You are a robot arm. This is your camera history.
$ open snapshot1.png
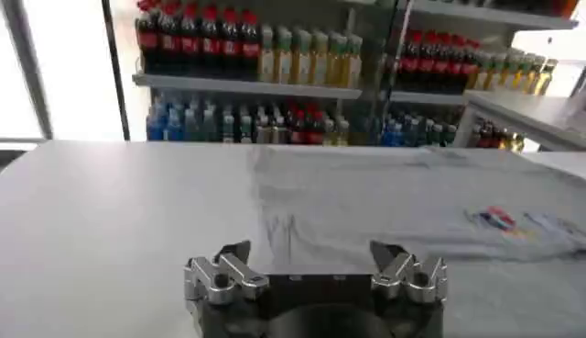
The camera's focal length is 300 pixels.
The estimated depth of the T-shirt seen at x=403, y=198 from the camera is 40.8cm.
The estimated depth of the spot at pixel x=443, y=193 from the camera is 43.2cm.
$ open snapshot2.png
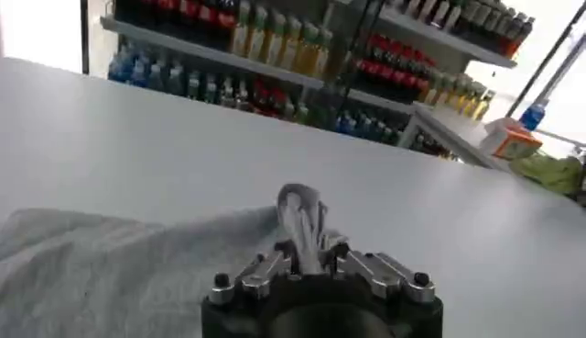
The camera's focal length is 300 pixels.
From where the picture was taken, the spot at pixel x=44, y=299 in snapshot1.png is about 22.6cm away.
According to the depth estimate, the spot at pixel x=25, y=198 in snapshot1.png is 32.5cm from the camera.
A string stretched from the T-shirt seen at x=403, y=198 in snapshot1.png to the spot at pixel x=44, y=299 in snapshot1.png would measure 38.7cm.
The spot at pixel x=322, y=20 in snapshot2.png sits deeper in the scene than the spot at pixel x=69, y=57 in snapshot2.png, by 32.6cm.
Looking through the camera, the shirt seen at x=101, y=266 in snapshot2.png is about 23.3cm away.
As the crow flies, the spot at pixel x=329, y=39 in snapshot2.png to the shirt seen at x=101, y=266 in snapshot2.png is 128.2cm.
